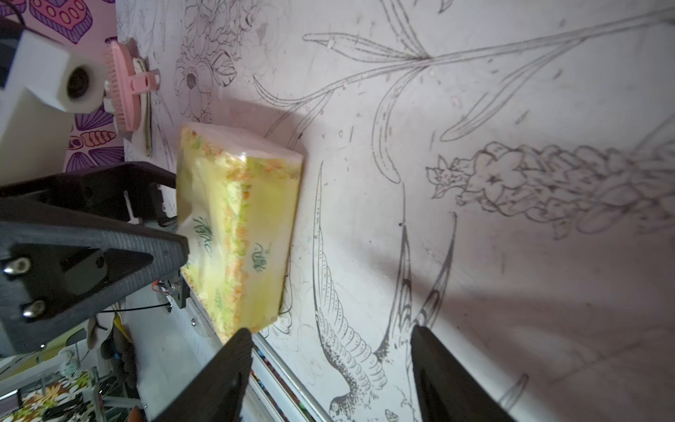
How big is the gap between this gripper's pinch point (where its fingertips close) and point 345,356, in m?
0.07

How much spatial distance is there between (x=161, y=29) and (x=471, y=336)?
0.42m

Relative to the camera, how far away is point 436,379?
7.5cm

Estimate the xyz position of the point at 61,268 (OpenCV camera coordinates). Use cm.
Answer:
(-12.0, 2.6, 10.5)

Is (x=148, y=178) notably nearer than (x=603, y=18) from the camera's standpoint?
No

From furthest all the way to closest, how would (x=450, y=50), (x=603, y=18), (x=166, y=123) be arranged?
(x=166, y=123) → (x=450, y=50) → (x=603, y=18)

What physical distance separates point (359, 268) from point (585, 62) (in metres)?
0.12

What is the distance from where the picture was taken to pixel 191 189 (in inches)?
6.23

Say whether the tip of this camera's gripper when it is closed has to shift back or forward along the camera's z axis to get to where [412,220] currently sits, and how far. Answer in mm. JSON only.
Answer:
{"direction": "forward", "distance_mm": 19}

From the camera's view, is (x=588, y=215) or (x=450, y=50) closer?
(x=588, y=215)

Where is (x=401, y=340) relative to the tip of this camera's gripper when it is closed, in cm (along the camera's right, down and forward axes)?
(3.6, 1.5, 3.0)

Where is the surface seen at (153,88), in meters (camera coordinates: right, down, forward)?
(-0.242, -0.150, 0.322)

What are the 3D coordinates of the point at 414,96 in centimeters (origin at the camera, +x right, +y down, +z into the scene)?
(3.8, -4.7, 10.8)

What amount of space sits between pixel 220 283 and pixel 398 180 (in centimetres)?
12.5

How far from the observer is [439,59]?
0.10 meters

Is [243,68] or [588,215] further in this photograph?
[243,68]

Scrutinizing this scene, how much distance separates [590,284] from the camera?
0.08 meters

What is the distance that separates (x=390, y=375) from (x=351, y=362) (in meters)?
0.03

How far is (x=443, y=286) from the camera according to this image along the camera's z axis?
108 millimetres

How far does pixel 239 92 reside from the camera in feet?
0.65

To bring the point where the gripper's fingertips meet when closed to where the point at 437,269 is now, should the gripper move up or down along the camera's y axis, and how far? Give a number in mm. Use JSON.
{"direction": "up", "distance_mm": 24}

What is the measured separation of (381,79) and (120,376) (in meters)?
0.92

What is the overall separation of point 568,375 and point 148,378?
30.59 inches

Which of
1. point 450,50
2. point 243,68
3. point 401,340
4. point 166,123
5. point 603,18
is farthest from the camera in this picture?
point 166,123

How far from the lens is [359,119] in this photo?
5.01 inches

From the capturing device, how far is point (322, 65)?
13.9cm

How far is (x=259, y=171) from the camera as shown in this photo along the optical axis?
128 mm
